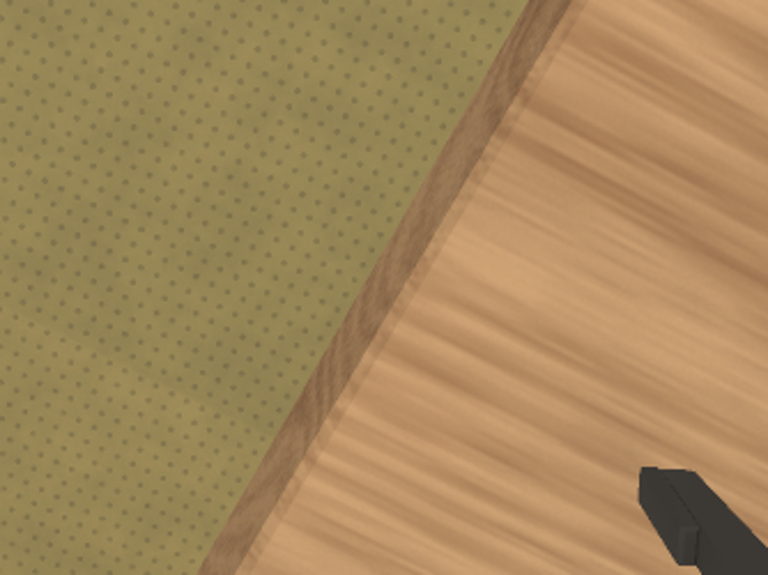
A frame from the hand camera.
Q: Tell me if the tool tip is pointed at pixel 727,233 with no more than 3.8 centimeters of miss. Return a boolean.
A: false
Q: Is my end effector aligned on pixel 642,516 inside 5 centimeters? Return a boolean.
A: false
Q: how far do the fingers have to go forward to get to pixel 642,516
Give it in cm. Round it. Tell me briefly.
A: Roughly 7 centimeters ahead of the tips.
